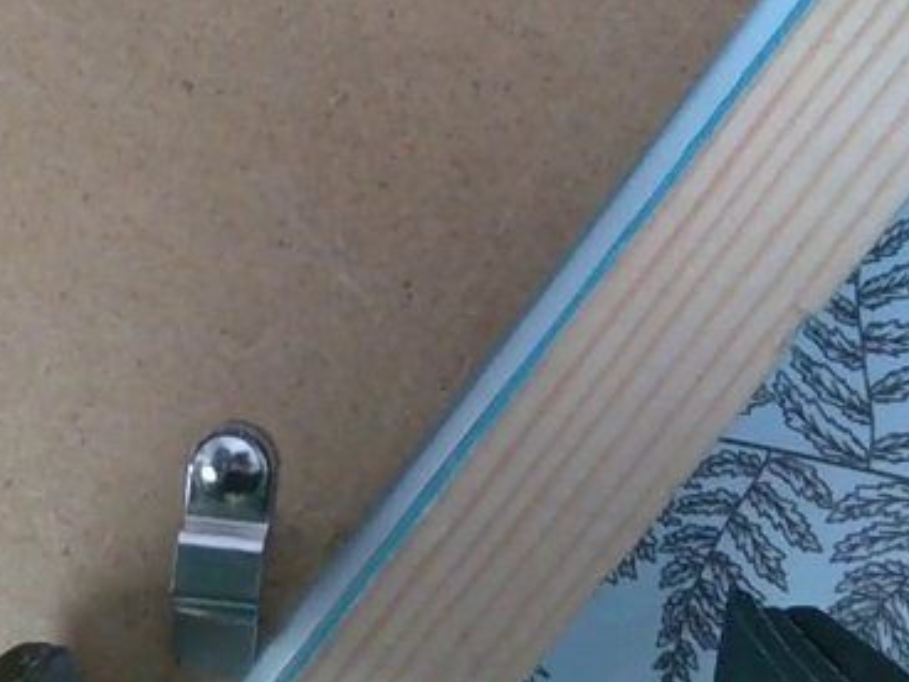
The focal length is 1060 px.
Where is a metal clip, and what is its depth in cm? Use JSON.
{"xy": [228, 485], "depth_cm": 10.0}
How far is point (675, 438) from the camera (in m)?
0.088
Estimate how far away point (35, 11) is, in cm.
10.1
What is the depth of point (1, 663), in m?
0.083
